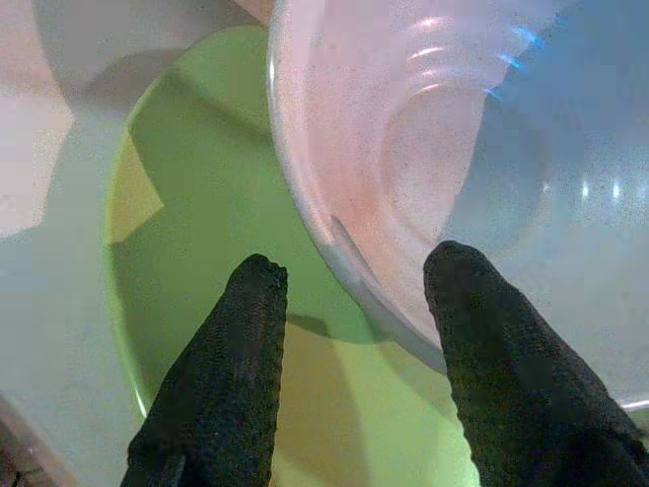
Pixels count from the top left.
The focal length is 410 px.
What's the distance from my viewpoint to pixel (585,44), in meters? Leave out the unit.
0.140
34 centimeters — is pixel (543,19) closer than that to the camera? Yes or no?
Yes.
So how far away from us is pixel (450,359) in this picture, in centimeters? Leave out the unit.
8.0
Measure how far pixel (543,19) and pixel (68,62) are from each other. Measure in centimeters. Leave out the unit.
18.0
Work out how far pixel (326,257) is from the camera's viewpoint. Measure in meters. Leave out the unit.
0.090
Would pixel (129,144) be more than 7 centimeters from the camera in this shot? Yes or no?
Yes.
